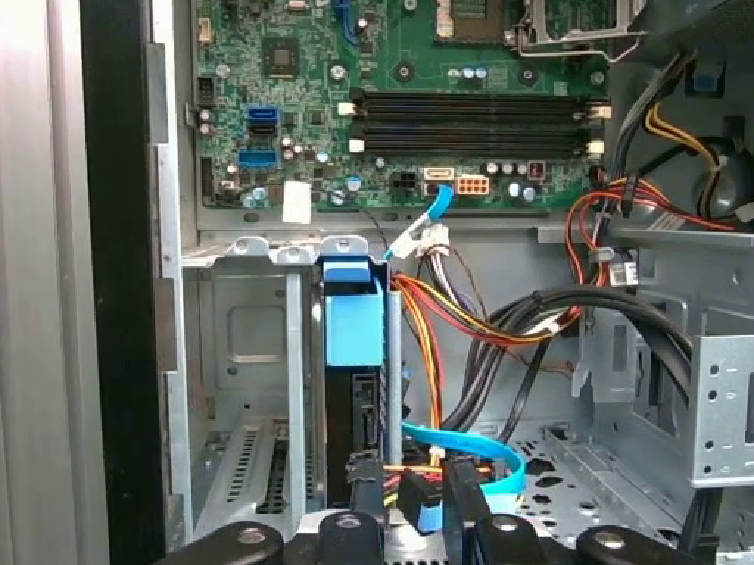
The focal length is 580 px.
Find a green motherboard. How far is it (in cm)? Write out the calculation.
Location: (365, 78)
Opposite edges: (198, 62), (605, 62)
Size in the image = 605 - 198 = 407 px
Actual size ≈ 24.2 cm
Depth = focal length × actual size / size in the image = 580 × 24.2 / 407 = 34.5 cm
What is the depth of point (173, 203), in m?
0.193
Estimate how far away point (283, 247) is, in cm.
20.6
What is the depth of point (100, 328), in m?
0.188
